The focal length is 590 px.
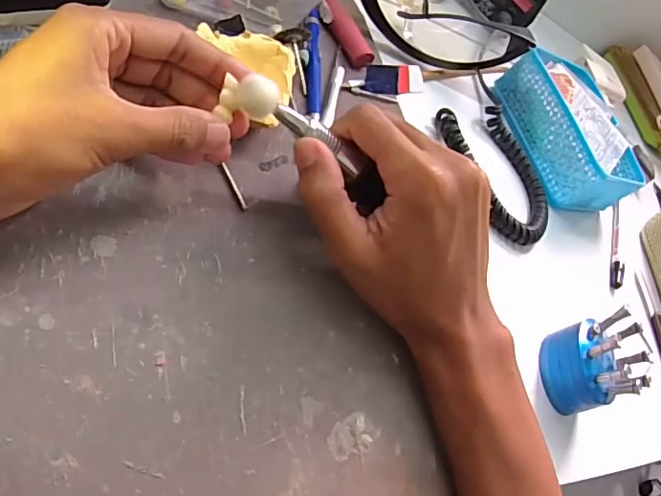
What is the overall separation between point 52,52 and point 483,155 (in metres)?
0.359

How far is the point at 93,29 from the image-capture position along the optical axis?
20.5 cm

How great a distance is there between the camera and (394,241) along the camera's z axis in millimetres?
268

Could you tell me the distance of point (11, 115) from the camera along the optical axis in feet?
0.569

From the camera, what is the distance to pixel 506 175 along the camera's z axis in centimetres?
47.7

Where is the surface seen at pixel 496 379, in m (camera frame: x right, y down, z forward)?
(0.089, 0.061, 0.292)

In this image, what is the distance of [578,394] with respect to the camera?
37.5 centimetres

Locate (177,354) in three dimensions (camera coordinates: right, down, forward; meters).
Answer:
(-0.063, 0.044, 0.235)

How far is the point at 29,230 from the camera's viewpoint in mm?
220

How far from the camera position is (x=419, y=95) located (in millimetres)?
447

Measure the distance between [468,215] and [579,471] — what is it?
23.3 centimetres

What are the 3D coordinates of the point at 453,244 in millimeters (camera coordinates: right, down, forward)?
(58, -3, 272)

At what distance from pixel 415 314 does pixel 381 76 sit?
7.33 inches

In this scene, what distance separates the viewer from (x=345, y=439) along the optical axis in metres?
0.268

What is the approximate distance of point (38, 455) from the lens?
0.605ft
